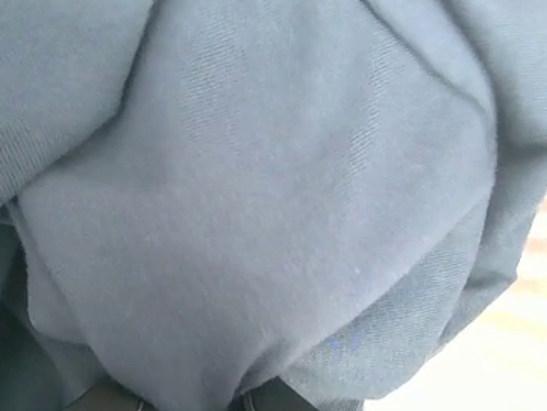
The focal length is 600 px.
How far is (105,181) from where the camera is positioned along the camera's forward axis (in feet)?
0.347

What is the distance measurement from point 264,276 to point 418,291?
1.87 inches

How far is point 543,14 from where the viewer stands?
148 millimetres

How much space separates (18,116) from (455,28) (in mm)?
95

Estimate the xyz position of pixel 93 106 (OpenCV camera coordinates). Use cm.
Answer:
(-3.2, -1.7, 10.5)

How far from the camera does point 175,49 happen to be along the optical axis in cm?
10.9

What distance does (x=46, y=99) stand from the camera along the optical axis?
0.333 ft

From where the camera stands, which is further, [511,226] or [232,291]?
[511,226]

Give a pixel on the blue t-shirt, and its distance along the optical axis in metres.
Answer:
[262,172], 0.108 metres

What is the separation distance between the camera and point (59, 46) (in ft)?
0.338

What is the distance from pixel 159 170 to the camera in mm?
104

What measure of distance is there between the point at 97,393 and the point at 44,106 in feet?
0.164

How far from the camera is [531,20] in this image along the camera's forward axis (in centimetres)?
14.7

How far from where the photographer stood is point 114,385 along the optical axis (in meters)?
0.097

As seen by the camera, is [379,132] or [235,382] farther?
[379,132]

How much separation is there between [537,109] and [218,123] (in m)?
0.080

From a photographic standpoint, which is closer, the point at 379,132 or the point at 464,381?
the point at 379,132

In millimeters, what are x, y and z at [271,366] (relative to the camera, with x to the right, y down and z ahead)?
(0, 28, 103)
